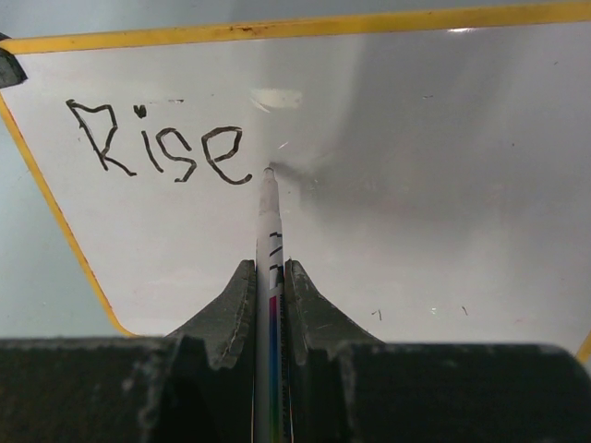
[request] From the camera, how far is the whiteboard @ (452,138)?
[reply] about 16.6 cm
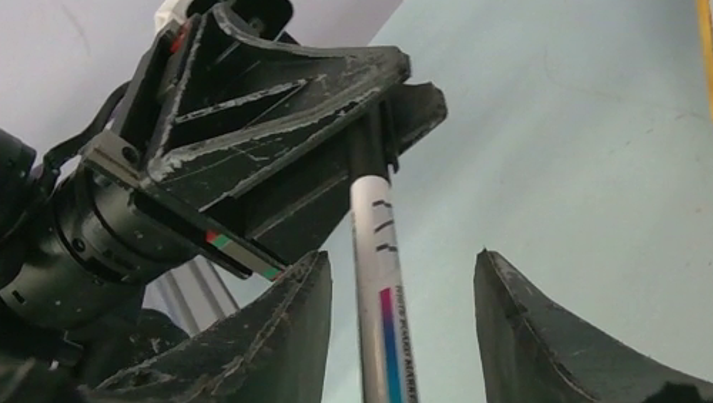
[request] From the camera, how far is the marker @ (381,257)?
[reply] about 13.6 cm
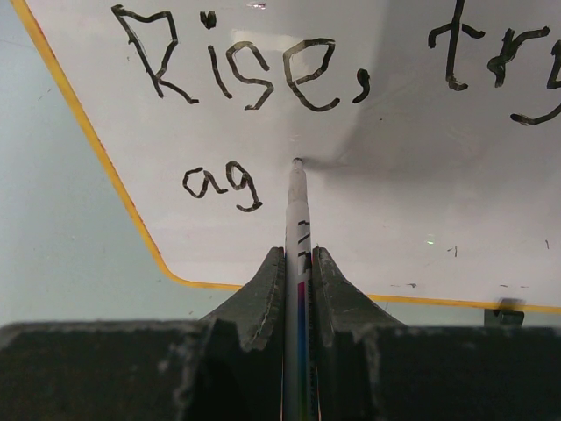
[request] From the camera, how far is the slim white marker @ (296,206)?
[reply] about 15.5 cm
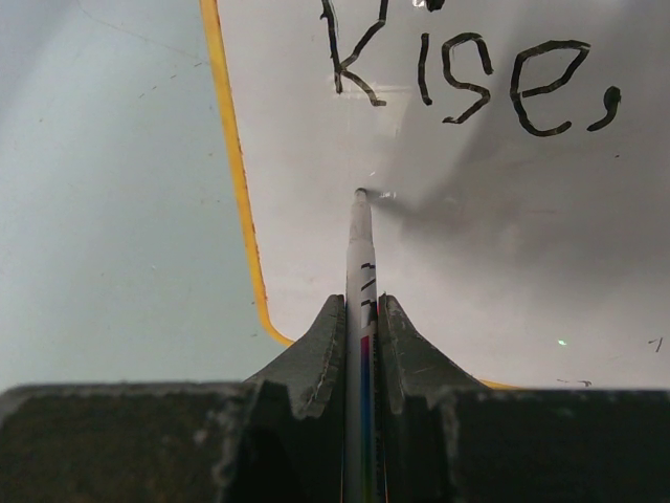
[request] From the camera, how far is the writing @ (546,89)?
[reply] about 13.6 cm
